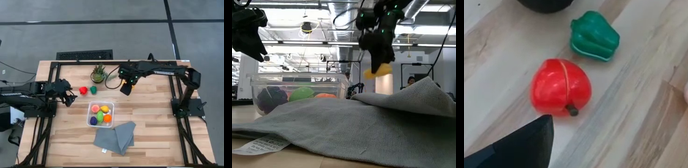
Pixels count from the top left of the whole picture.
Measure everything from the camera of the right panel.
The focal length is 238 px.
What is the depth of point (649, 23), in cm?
31.1
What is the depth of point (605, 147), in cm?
24.8
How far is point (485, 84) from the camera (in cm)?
25.9
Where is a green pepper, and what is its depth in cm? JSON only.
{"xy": [594, 35], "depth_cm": 25.1}
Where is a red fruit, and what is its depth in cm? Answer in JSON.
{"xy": [560, 86], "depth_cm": 21.5}
